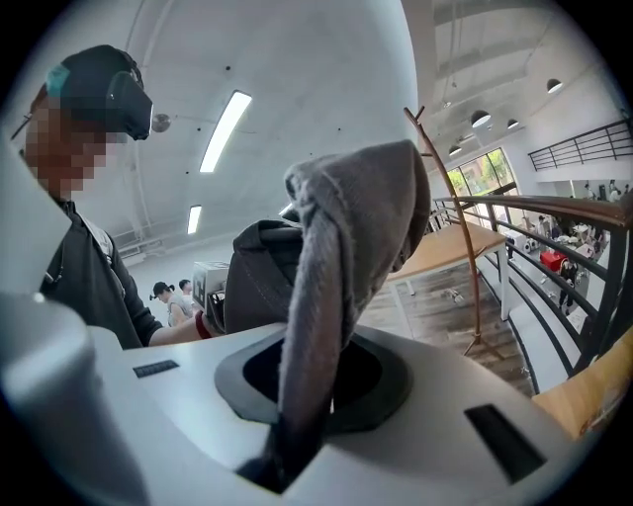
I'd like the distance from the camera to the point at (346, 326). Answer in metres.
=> ~0.062 metres
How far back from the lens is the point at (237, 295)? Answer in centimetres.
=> ~11.2 centimetres
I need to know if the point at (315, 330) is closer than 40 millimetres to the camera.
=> no
